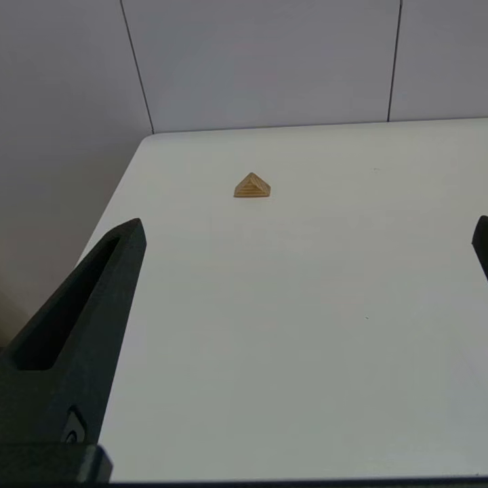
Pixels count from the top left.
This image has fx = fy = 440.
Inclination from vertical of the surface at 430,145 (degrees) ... 90
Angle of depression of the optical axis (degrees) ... 39
